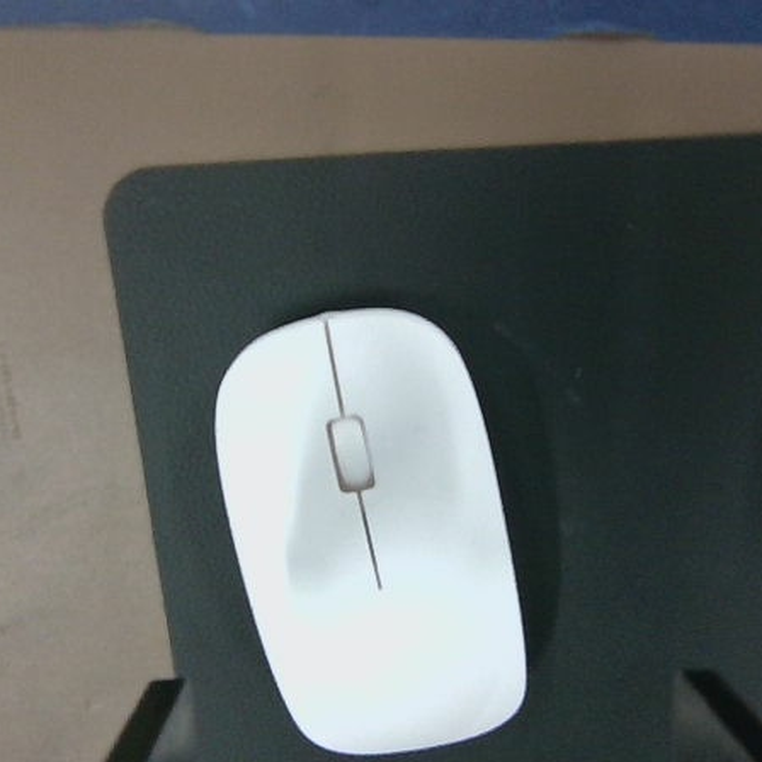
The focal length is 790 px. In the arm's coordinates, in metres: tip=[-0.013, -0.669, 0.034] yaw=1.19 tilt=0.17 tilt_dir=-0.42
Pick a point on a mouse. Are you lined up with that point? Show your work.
Mouse: at (359, 480)
Going straight down, the gripper lands at: (424, 654)
Gap right in the picture ≈ -0.014 m
Gap up in the picture ≈ 0.042 m
Picture right, in the arm's axes = (cos(yaw), sin(yaw)) = (cos(1.19), sin(1.19)) = (0.372, 0.928)
Picture up, in the arm's axes = (-sin(yaw), cos(yaw)) = (-0.928, 0.372)
Move = gap right × picture right + gap up × picture up = -0.014 × (0.372, 0.928) + 0.042 × (-0.928, 0.372) = (-0.044, 0.003) m
New position = tip + move = (-0.013, -0.669) + (-0.044, 0.003) = (-0.057, -0.666) m
Distance to move = √((-0.044)² + 0.003²) = 0.044 m
Lined up (within 0.02 m)? 0.044 ≥ 0.02, so no
